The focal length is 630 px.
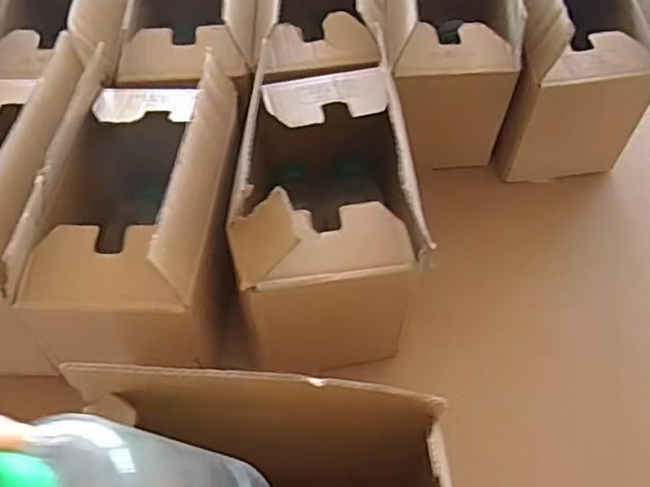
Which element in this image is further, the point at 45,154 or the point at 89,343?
the point at 89,343

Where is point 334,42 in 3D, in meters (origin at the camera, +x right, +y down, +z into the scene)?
(0.010, -0.203, 0.619)

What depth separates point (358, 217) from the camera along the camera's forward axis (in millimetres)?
507

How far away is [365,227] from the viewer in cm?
50.4

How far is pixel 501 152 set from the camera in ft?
2.31

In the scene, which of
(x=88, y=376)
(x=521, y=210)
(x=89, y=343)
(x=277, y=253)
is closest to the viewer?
(x=88, y=376)

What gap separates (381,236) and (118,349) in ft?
0.78

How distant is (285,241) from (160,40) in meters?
0.29

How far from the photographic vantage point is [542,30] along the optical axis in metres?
0.59

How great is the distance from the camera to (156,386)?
0.42 meters

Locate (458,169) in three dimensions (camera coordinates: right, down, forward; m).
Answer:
(0.161, -0.091, 0.761)

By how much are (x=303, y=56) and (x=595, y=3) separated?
357 millimetres

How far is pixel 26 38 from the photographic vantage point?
60.8 cm

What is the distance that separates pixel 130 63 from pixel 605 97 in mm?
471

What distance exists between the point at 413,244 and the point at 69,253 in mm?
263

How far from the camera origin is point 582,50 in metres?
0.63

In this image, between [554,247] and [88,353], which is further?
[554,247]

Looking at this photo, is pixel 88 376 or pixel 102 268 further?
pixel 102 268

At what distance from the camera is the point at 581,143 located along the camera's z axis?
0.68 meters

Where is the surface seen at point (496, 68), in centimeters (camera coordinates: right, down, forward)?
(16.9, -17.3, 60.8)

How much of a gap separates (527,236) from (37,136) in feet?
1.82

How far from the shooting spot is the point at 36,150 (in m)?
0.47

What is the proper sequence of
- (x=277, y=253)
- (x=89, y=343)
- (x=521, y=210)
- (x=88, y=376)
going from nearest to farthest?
(x=88, y=376), (x=277, y=253), (x=89, y=343), (x=521, y=210)
